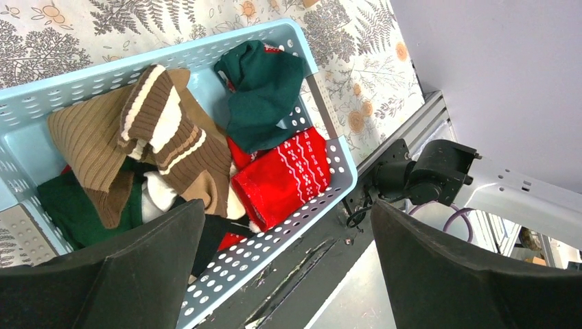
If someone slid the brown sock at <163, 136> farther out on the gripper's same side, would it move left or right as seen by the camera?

left

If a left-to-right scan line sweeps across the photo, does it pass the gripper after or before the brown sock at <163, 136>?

after

